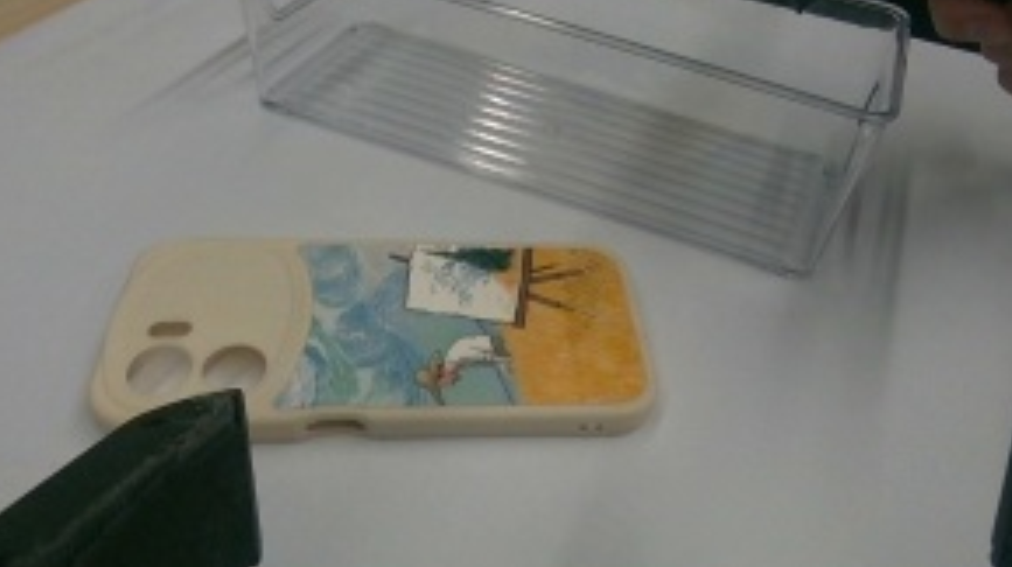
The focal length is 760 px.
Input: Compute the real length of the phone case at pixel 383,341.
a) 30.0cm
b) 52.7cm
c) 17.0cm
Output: c
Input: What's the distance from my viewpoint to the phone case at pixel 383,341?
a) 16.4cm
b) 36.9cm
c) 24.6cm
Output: c
